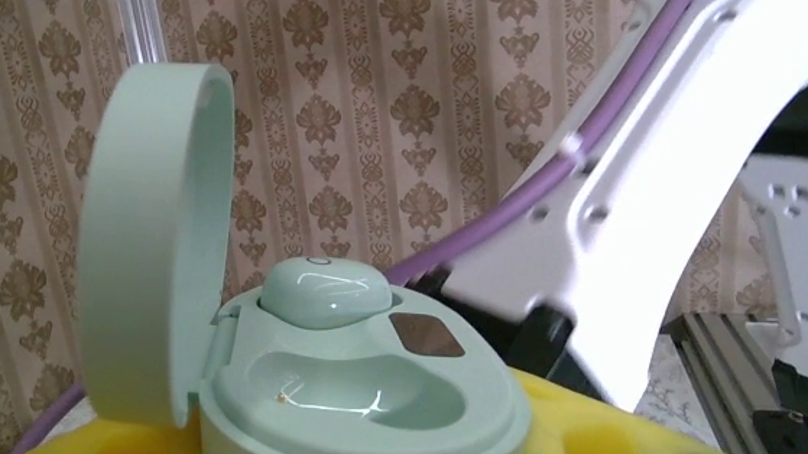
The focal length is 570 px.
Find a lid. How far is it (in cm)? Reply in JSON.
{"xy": [155, 213], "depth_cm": 4.8}
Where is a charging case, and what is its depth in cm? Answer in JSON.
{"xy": [377, 427], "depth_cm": 5.6}
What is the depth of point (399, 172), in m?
0.797
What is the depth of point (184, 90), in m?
0.058
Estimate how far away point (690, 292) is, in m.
0.719
